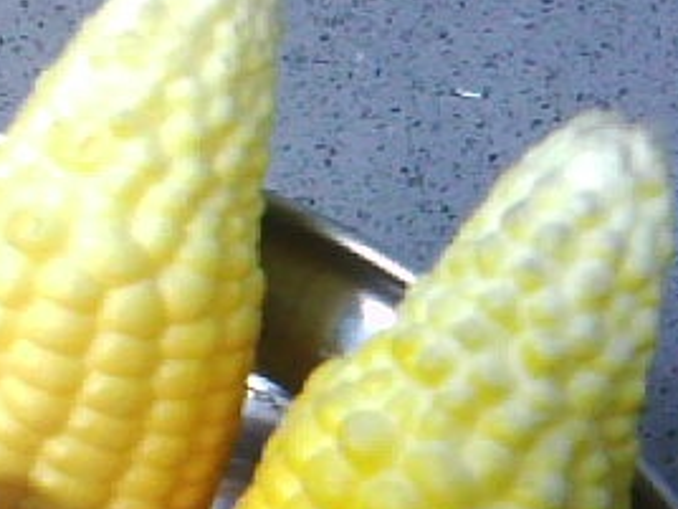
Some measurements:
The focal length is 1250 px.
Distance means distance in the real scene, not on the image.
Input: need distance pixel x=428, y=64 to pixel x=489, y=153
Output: 3.0 cm.
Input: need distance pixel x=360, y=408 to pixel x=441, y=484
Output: 1.0 cm.
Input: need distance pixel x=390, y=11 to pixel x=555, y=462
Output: 23.3 cm.
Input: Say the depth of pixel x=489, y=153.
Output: 31.4 cm.
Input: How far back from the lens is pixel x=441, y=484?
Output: 11.4 cm.
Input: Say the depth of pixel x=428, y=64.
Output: 32.5 cm.
